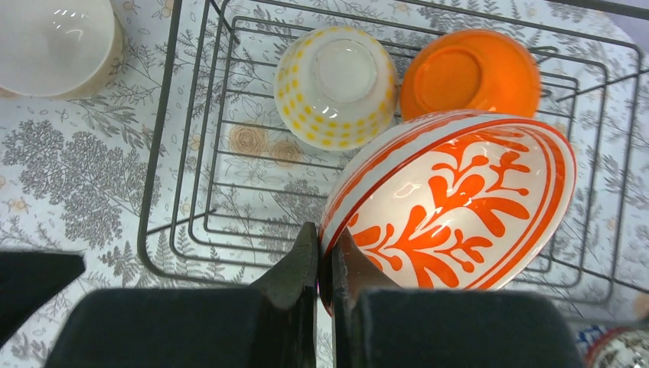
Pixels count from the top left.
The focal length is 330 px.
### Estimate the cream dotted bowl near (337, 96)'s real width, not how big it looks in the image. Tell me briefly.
That'd be about 11.2 cm.

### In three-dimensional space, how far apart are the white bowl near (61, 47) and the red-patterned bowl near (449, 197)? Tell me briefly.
It's about 38.8 cm.

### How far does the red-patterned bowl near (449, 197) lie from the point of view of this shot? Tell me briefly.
That's 16.5 cm.

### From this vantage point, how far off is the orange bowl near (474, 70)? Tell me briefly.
Around 24.6 cm.

